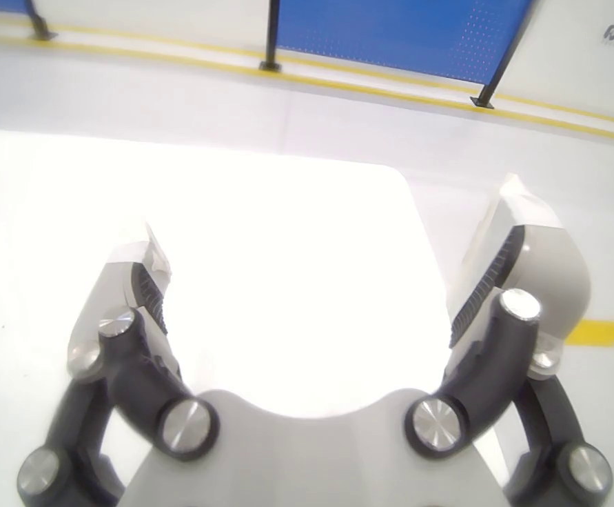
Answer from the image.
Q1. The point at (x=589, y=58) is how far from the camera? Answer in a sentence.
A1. The range from the camera to the point at (x=589, y=58) is 1.69m.

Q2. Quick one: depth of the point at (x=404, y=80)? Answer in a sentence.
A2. The estimated depth of the point at (x=404, y=80) from the camera is 1.93m.

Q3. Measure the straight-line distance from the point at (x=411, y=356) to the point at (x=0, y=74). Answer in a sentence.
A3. The Euclidean distance from the point at (x=411, y=356) to the point at (x=0, y=74) measures 2.32m.

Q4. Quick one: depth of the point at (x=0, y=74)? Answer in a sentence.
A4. From where the picture was taken, the point at (x=0, y=74) is about 1.56m away.

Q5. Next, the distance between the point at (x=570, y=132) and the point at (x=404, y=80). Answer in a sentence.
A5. Measured in 3D, the distance from the point at (x=570, y=132) to the point at (x=404, y=80) is 1.15m.

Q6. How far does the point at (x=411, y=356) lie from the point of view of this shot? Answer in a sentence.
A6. The camera sees the point at (x=411, y=356) at a depth of 0.30m.

